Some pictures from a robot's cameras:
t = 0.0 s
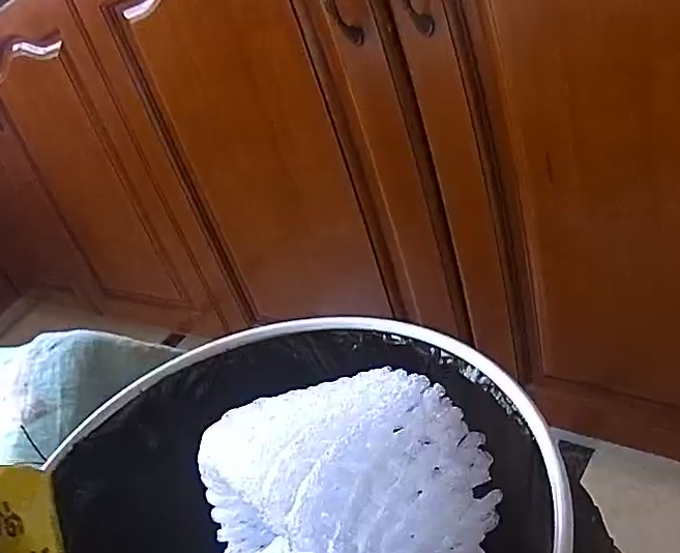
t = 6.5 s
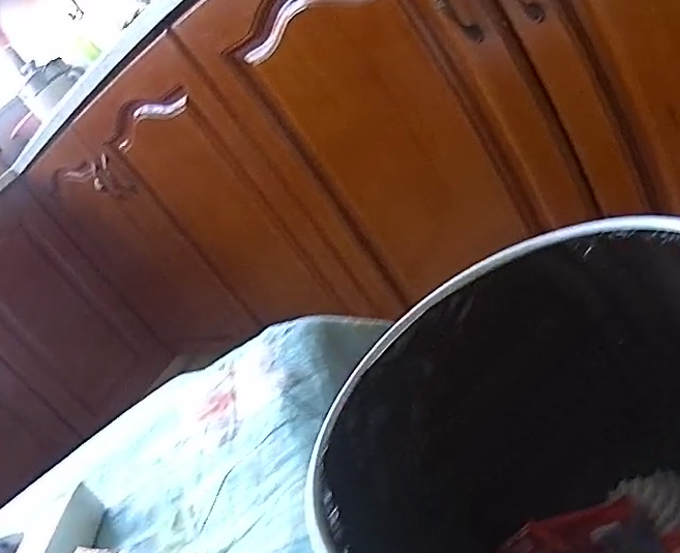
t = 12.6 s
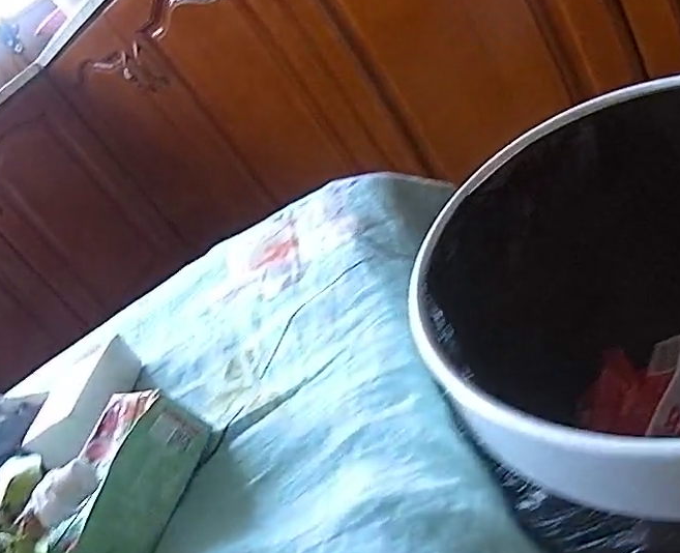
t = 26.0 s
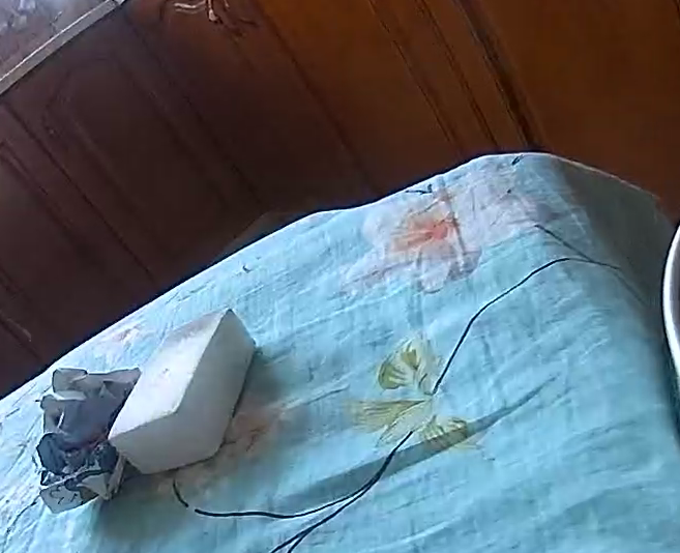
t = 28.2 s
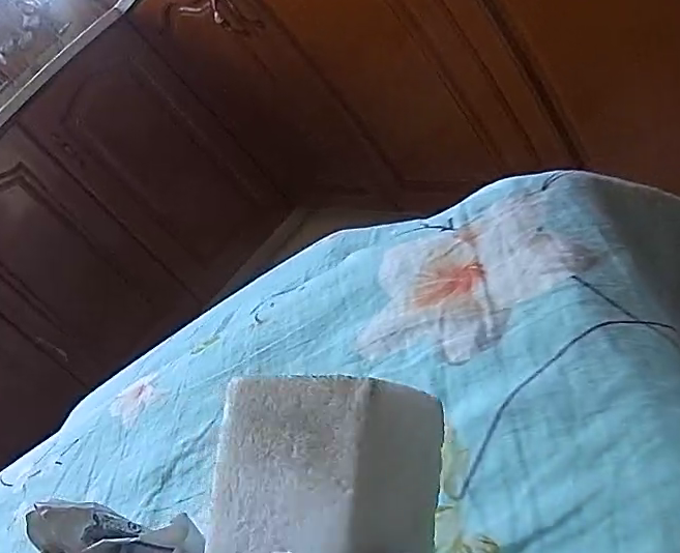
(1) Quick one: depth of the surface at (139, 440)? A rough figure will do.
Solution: 33 centimeters
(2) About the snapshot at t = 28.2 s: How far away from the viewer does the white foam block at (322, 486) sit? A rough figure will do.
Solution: 12 centimeters
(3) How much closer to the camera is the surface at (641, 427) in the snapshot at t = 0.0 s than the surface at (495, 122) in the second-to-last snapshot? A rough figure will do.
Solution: 23 centimeters
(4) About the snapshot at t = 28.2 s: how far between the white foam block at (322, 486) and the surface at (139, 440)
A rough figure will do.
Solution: 24 centimeters
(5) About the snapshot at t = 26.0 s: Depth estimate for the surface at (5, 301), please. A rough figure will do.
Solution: 136 centimeters
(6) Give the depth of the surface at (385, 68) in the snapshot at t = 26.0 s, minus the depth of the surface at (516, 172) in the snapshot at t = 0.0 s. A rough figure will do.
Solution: 38 centimeters
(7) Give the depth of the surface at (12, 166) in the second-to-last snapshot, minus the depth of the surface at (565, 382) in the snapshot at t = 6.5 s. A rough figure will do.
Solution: 104 centimeters
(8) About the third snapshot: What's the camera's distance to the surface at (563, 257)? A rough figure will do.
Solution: 27 centimeters
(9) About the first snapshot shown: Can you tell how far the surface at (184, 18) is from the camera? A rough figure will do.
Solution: 64 centimeters
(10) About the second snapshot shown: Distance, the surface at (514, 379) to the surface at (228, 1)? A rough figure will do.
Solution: 62 centimeters
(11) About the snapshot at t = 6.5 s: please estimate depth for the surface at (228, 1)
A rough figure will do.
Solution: 72 centimeters
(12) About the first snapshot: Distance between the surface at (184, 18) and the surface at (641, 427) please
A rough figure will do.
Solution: 65 centimeters
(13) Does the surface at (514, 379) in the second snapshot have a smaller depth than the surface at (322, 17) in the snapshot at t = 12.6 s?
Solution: yep
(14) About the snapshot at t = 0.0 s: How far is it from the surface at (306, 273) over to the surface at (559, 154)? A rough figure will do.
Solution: 38 centimeters
